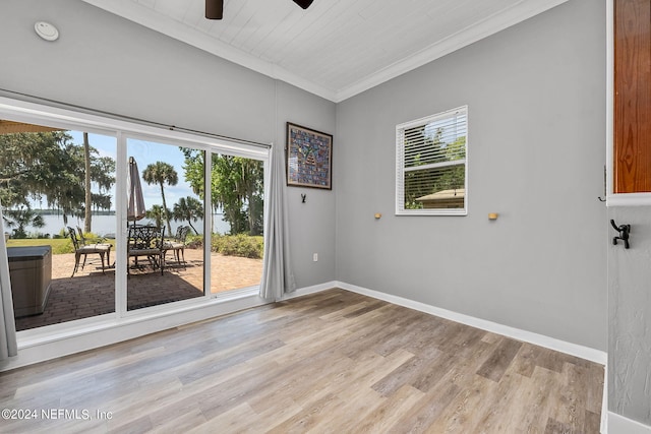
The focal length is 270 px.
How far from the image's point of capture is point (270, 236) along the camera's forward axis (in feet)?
11.1

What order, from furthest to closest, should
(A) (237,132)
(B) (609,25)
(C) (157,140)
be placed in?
(A) (237,132) → (C) (157,140) → (B) (609,25)

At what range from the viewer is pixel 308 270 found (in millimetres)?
3883

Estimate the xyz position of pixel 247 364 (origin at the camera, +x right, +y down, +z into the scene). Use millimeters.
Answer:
(-592, 1123, 2039)

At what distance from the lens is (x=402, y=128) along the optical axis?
11.1ft

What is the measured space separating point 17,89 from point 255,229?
233cm

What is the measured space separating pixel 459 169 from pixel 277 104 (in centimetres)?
237

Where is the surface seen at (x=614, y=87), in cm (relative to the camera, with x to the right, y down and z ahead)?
(150, -67, 139)

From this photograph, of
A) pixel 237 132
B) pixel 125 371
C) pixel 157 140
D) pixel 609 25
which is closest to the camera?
pixel 609 25

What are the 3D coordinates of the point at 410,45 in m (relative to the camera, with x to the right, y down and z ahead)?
(0.94, -1.91, 2.97)

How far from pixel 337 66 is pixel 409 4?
47.3 inches

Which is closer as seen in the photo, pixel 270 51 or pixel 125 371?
pixel 125 371

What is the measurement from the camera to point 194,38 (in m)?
2.76

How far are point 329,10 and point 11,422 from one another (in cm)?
361

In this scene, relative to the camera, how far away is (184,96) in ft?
9.07

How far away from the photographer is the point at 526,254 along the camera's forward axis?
2416mm

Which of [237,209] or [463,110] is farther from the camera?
[237,209]

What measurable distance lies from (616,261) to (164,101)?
360cm

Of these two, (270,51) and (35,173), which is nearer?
(35,173)

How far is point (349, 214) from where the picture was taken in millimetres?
4055

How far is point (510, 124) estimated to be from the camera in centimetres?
250

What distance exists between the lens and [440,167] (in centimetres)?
305

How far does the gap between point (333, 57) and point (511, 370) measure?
3537mm
